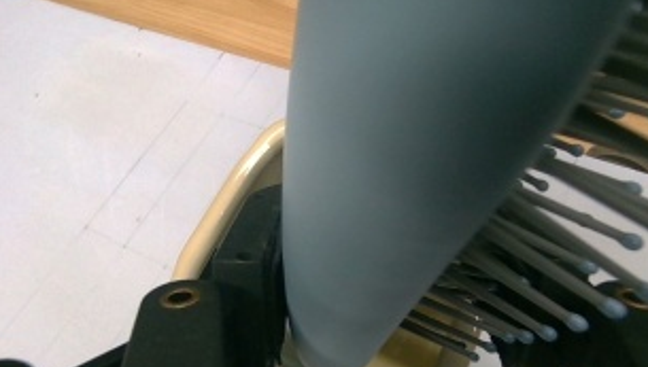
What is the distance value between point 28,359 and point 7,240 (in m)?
0.078

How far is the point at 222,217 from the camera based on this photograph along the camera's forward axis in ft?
0.447

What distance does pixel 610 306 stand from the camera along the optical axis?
0.217ft

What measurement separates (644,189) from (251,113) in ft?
0.761

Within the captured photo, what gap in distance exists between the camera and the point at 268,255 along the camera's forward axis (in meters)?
0.083

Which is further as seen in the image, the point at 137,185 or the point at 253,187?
the point at 137,185

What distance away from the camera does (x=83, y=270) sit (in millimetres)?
258

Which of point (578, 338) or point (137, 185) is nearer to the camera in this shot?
point (578, 338)

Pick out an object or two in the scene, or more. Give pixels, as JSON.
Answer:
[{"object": "hairbrush", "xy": [415, 128]}]

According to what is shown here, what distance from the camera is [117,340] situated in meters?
0.233

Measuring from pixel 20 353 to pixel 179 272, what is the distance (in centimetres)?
18.2

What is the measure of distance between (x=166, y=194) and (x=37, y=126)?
0.120 metres

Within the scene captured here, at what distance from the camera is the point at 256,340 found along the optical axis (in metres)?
0.078

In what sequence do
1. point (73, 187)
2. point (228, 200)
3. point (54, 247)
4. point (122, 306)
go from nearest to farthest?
point (228, 200)
point (122, 306)
point (54, 247)
point (73, 187)

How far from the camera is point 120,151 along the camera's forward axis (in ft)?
0.988

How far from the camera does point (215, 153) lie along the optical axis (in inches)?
11.39

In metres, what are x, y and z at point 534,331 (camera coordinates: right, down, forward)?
(0.037, 0.026, 0.078)

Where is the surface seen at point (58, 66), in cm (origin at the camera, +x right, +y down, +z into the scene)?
(-19.6, -8.6, 35.4)
